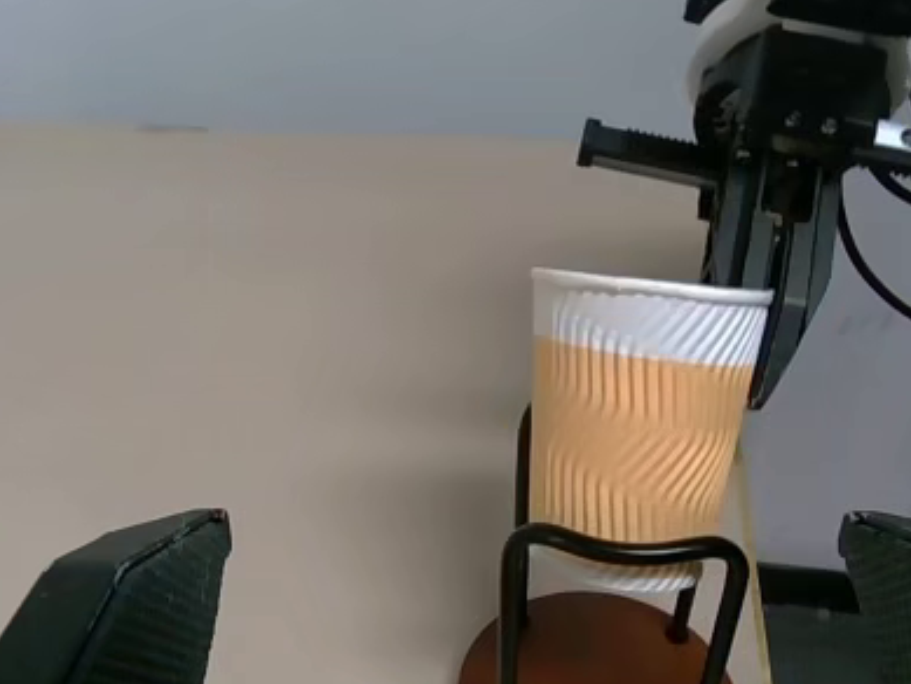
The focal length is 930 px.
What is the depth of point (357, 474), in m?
0.45
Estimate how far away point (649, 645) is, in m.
0.36
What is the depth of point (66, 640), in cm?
6.9
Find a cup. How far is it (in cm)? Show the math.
Position in the image: (645, 361)
Edge pixels: (533, 400), (741, 421)
Span in the image = sqrt((741 - 533)^2 + (421 - 400)^2) = 209 px
True span ≈ 5.9 cm
Distance from the camera = focal length * true span / span in the image = 930 * 5.9 / 209 = 26.3 cm
